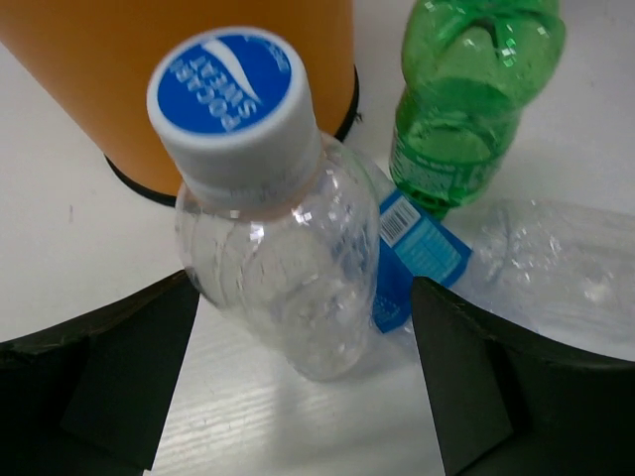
hey which is further back, point (64, 18) or point (483, 326)
=> point (64, 18)
Can you tell if point (122, 307) is closer to the camera than point (422, 245)? Return a boolean.
=> true
How far back from the lens is point (121, 160)?
=> around 27.4 centimeters
need distance point (422, 245) to point (483, 326)
=> around 13.1 centimeters
